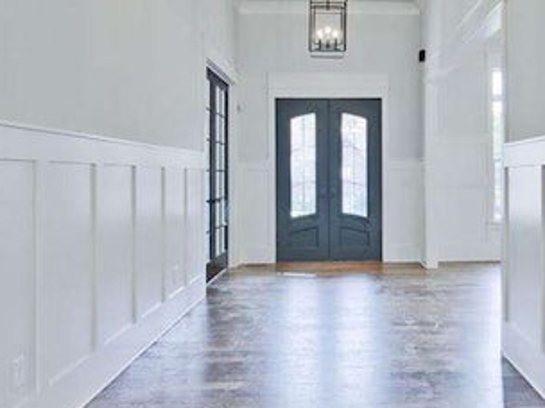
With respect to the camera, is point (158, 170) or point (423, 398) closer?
point (423, 398)

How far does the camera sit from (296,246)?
8.04 meters

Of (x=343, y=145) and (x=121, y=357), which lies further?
(x=343, y=145)

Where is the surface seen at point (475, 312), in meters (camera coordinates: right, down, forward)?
(1.57, 0.84, 4.77)

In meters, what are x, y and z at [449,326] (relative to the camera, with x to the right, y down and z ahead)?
(1.24, 0.86, 4.34)

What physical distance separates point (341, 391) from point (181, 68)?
3.05m

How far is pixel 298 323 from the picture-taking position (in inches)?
181

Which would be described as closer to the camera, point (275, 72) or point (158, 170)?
point (158, 170)

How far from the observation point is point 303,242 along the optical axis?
8.04m

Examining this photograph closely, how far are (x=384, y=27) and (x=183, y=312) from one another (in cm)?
456

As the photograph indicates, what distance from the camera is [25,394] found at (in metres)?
2.58

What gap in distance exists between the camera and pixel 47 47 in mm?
2763

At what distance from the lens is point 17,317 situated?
8.20ft

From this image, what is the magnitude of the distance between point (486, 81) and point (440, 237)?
206cm

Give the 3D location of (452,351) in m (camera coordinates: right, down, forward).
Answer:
(1.08, 0.88, 3.72)

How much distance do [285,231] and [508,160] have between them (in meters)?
4.71

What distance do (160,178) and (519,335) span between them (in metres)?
2.47

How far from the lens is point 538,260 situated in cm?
297

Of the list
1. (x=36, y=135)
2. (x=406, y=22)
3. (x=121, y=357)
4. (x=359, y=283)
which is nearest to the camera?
(x=36, y=135)

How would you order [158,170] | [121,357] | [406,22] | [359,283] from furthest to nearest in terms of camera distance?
[406,22] → [359,283] → [158,170] → [121,357]

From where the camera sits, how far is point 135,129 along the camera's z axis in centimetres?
400

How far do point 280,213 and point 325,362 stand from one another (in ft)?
14.8

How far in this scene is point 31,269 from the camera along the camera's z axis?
2601 millimetres
